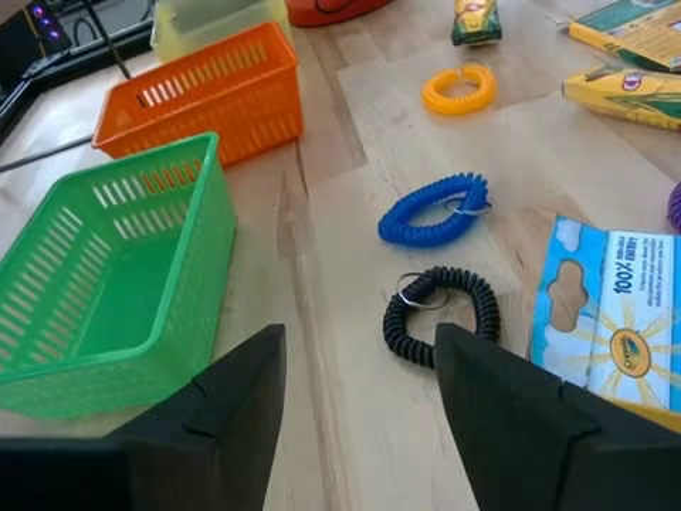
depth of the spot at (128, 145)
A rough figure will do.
30 cm
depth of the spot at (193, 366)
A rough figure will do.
20 cm
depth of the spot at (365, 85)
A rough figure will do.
38 cm
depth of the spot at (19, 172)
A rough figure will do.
46 cm
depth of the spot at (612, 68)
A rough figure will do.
26 cm
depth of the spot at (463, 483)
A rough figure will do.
16 cm
